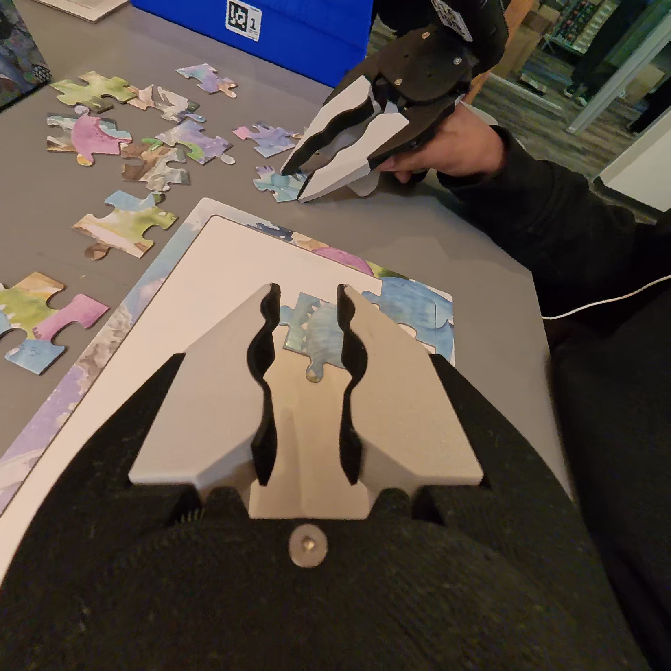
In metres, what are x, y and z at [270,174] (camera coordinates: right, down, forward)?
(-0.061, -0.145, 0.284)

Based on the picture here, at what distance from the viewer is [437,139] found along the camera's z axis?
0.928 ft

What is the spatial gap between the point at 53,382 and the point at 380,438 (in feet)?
0.539

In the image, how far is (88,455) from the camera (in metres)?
0.065

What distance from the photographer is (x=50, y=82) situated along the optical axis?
24.7cm

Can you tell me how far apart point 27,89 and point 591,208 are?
0.499m

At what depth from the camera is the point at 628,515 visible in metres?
0.197

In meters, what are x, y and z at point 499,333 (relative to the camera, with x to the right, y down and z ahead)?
(0.132, -0.003, 0.280)

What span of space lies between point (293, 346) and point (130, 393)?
0.302 ft

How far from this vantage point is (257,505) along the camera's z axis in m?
0.155

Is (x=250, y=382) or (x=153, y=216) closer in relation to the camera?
(x=250, y=382)

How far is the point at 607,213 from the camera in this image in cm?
33.2

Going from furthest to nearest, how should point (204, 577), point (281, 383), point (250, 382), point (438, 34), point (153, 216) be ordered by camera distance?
1. point (438, 34)
2. point (153, 216)
3. point (281, 383)
4. point (250, 382)
5. point (204, 577)

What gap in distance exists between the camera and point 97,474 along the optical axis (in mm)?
62

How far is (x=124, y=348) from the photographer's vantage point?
0.168 metres

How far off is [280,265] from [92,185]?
14.1 centimetres

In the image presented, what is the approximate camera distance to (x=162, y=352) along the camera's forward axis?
0.570ft

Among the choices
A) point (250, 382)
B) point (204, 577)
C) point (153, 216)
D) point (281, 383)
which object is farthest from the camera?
point (153, 216)

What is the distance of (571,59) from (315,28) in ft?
19.148

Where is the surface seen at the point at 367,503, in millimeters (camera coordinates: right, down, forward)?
(15, 85, 174)

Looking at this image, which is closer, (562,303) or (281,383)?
(281,383)

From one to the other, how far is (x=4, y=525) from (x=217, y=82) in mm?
404

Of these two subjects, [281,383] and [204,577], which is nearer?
[204,577]
